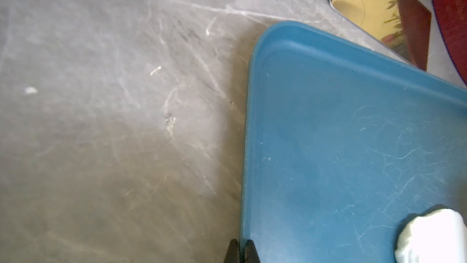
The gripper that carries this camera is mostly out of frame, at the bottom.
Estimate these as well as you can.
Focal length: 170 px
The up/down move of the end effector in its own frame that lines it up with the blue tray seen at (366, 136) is 33mm up.
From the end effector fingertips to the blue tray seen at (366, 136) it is 131mm.
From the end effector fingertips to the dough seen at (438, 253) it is 186mm.
